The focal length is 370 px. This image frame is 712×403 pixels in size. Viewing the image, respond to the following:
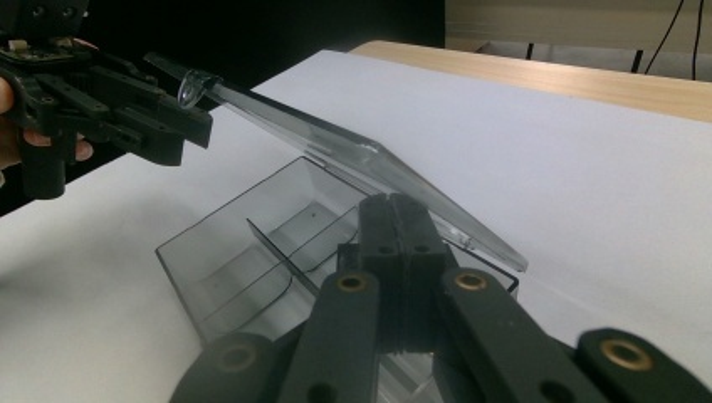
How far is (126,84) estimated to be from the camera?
0.243 meters

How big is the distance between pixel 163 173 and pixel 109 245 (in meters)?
0.110

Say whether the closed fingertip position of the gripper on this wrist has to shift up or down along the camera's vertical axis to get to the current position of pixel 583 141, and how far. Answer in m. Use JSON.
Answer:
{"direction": "up", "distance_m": 0.053}

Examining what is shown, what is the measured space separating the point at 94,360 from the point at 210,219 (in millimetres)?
119

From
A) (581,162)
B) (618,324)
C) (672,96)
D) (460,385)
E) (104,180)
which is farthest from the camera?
(104,180)

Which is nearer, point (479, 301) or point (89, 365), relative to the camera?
point (479, 301)

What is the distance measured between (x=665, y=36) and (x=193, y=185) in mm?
1439

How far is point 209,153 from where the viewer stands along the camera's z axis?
0.423 metres

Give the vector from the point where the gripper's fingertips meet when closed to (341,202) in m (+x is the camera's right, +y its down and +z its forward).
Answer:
(-0.019, -0.005, 0.159)

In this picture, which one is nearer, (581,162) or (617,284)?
(617,284)

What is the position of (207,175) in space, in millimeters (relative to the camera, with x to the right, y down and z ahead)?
(-157, -27, 387)

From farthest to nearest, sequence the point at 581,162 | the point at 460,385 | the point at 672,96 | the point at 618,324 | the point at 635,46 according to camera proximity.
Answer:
the point at 635,46 → the point at 672,96 → the point at 581,162 → the point at 618,324 → the point at 460,385

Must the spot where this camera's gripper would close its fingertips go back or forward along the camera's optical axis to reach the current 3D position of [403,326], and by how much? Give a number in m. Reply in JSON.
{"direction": "back", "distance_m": 0.034}

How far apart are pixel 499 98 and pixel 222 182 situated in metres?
0.290

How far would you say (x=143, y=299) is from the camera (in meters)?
0.269

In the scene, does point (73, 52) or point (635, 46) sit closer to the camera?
point (73, 52)

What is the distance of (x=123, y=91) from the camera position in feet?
0.803

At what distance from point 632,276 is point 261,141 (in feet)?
1.166

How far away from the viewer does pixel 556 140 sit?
0.293 metres

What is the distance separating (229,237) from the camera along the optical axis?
26.7 centimetres

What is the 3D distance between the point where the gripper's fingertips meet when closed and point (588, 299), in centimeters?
14.7

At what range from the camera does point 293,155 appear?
1.232 feet

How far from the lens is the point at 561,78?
1.335ft

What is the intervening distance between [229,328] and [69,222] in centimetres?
27.7

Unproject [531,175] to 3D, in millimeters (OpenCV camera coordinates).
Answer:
(131, -19, 270)

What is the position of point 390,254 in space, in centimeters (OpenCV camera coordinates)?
(0.8, 1.2, 7.9)

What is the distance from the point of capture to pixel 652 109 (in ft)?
1.076
